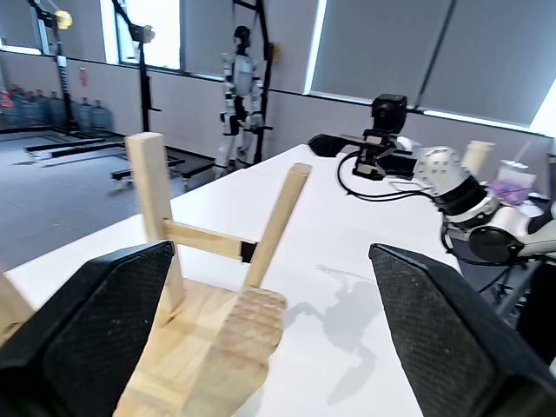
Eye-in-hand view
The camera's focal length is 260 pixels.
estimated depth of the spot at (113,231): 0.518 meters.
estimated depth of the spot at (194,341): 0.315 meters.
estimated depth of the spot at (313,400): 0.296 meters.
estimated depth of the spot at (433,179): 0.381 meters.
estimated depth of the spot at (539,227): 0.351 meters.
